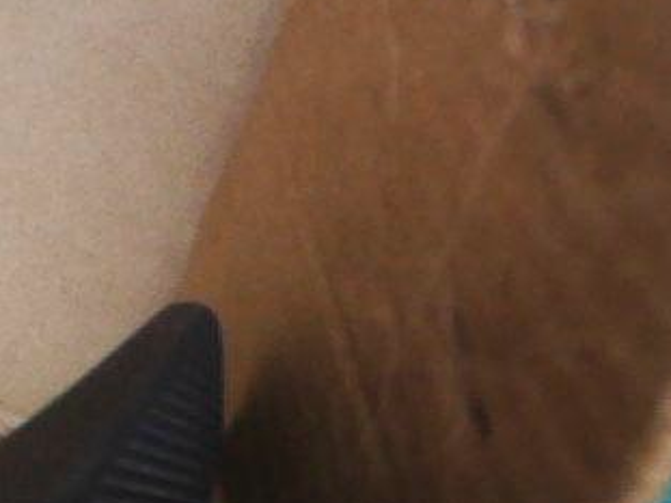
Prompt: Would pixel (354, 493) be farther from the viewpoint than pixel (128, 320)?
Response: No.

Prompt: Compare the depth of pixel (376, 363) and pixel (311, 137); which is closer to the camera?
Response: Pixel (376, 363), it seems.

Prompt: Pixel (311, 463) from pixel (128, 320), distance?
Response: Straight line: 3.1 in.

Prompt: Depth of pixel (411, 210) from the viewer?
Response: Approximately 4.2 in.

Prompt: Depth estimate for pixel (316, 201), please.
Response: Estimated at 5.1 in.

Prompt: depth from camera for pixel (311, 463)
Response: It's about 4.6 in away.

